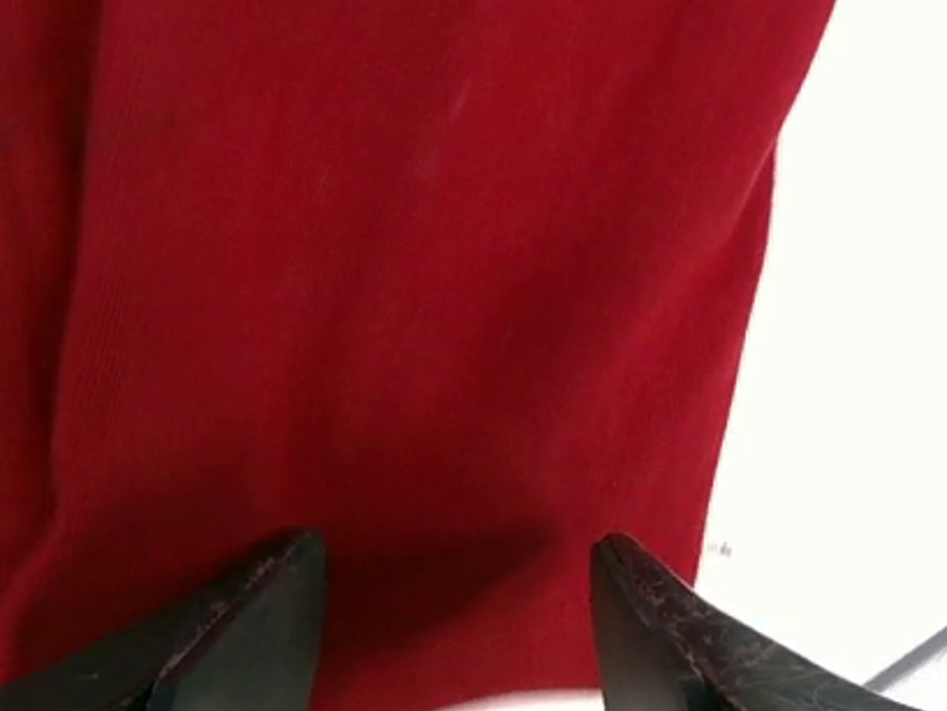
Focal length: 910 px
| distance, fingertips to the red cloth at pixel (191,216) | 6.4 centimetres. |
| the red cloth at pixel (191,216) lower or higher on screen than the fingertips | Higher. |
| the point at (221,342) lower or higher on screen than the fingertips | Higher. |
